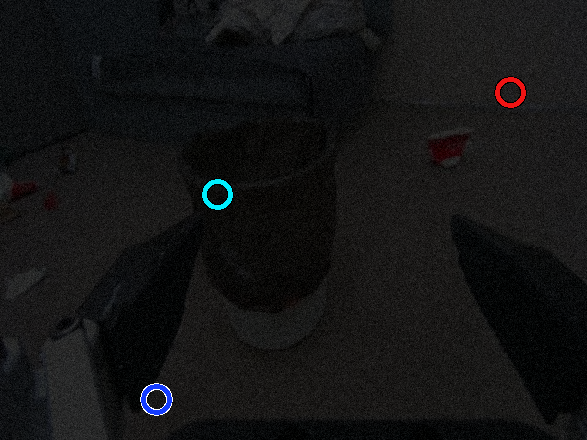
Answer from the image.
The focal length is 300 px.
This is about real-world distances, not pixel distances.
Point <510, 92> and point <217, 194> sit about 1468 millimetres from each other.
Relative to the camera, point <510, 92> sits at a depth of 1330 millimetres.
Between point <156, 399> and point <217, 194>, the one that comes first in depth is point <217, 194>.
